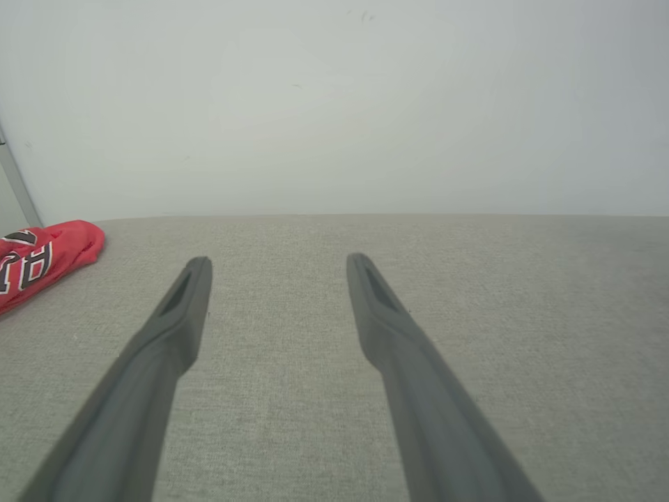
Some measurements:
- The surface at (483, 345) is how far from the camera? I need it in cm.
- Depth: 27.0 centimeters.
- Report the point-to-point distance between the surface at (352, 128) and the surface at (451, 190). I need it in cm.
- Looks like 22.3 centimeters.
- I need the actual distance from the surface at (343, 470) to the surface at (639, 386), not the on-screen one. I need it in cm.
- That's roughly 21.1 centimeters.
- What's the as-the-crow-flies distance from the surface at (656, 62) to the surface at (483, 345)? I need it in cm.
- About 64.4 centimeters.
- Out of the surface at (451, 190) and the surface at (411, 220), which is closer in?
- The surface at (411, 220) is the nearer one.
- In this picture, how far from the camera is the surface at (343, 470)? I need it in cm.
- Approximately 19.2 centimeters.
